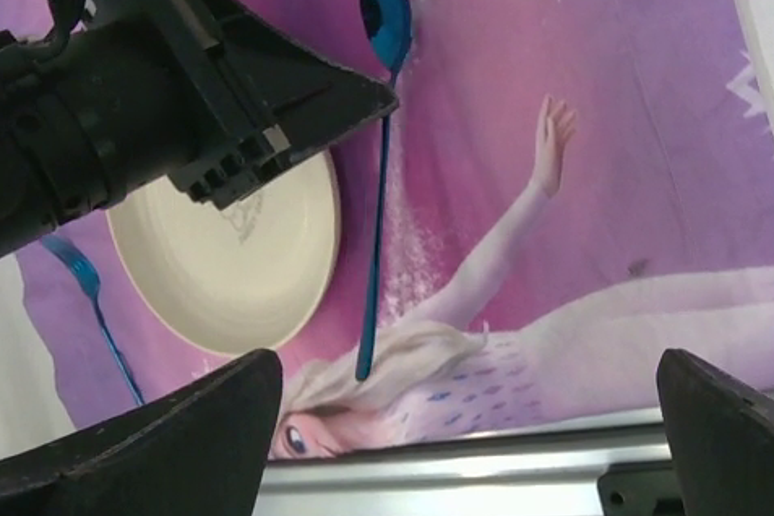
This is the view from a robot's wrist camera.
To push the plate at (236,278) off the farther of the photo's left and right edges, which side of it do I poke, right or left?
Left
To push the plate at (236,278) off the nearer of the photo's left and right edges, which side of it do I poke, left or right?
Right
